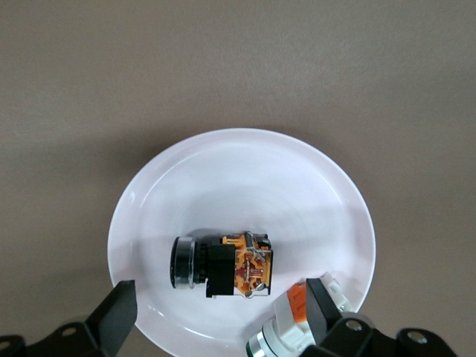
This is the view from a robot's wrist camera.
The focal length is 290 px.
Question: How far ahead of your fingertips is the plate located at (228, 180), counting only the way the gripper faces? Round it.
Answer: 5 centimeters

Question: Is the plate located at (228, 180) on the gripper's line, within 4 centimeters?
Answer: no

